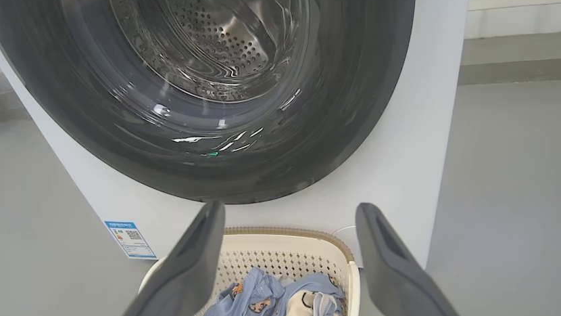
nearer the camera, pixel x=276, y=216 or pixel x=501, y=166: pixel x=276, y=216
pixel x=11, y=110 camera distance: 153.9 centimetres
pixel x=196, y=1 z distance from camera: 42.7 centimetres
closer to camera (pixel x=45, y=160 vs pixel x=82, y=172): pixel x=82, y=172
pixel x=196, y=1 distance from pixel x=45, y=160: 113.5 centimetres
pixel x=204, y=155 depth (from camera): 46.1 centimetres
